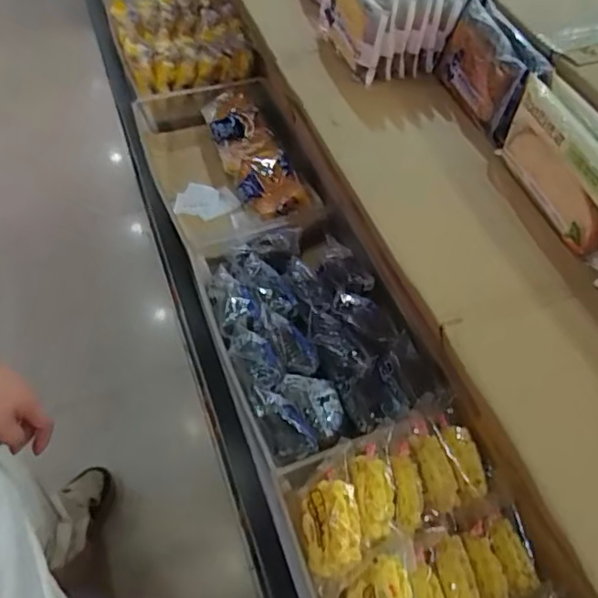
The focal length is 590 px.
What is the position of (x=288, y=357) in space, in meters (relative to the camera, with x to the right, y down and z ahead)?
(-0.011, 0.064, 0.652)

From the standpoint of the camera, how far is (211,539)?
1.344m

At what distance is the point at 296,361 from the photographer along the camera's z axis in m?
0.648

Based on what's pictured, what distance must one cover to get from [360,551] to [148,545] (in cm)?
94.6

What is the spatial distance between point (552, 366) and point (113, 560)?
1100 mm

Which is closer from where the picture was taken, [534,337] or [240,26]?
[534,337]

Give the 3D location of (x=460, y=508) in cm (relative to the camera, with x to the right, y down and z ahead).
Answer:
(15.2, 19.6, 54.5)

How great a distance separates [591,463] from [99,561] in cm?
111.3

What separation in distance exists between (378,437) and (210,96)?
631 mm

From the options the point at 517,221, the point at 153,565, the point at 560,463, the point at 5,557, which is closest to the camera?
the point at 5,557

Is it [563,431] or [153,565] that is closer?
[563,431]

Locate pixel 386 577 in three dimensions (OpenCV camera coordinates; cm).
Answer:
(7.5, 23.6, 49.7)

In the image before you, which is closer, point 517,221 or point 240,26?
point 517,221

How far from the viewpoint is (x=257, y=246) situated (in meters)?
0.738

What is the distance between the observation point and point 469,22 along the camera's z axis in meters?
0.671

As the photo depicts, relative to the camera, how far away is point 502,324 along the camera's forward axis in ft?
1.738

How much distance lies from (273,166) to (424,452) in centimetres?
43.5

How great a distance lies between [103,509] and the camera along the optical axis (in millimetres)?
1329

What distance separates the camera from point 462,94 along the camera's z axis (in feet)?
2.306

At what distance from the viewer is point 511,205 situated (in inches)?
24.71

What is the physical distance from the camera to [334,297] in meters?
0.681

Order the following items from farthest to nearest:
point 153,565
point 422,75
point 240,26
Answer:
point 153,565, point 240,26, point 422,75

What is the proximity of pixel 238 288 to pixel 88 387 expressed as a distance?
1.111m
